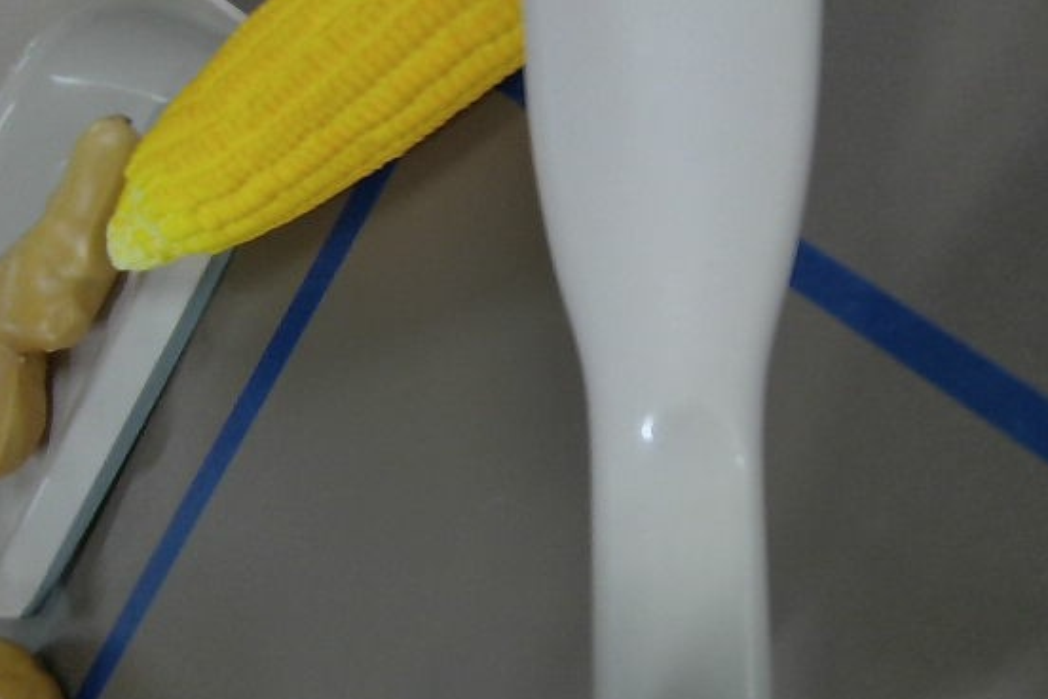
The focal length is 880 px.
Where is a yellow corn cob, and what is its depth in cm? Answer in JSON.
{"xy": [388, 33], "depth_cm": 20.7}
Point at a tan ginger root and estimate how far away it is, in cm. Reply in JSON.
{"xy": [50, 283], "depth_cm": 29.2}
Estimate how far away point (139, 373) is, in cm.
29.9
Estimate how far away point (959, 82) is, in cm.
18.0
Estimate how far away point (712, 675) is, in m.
0.110
